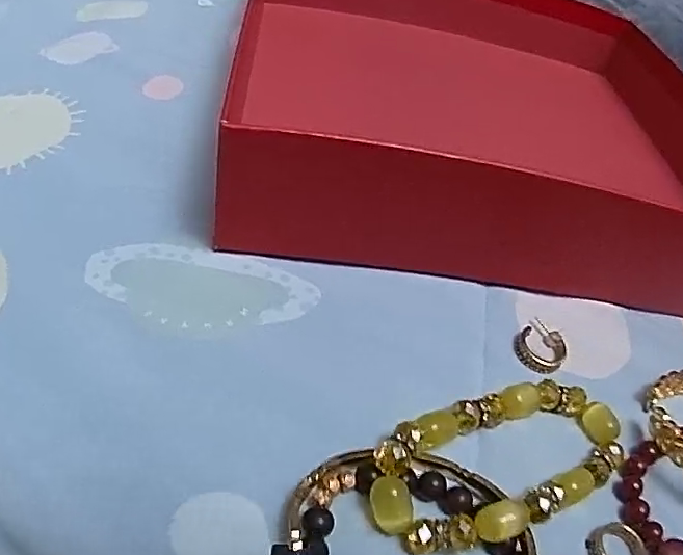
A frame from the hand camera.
Q1. What's the depth of the spot at (x=443, y=288) in this frame (metres)?
A1. 0.216 m

Q2. Estimate the real-world distance between the spot at (x=183, y=40) and the spot at (x=501, y=362). (Unit: metres)
A2. 0.242 m

Q3. what depth is the spot at (x=183, y=40) at
(Unit: metres)
A3. 0.324 m

